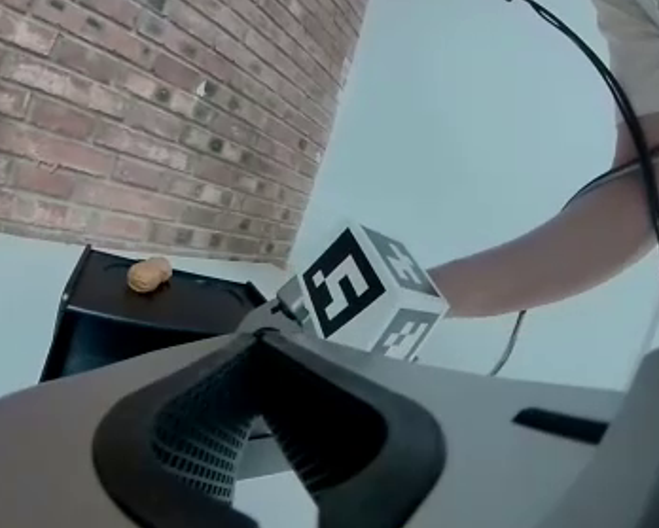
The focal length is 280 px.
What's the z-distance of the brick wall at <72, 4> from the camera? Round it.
About 22 centimetres.
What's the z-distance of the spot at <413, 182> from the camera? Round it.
About 85 centimetres.
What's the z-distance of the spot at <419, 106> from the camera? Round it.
About 82 centimetres.
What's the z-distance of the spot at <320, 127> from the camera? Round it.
About 91 centimetres.
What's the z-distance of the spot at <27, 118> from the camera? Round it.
About 26 centimetres.
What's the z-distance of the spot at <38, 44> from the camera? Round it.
About 21 centimetres.
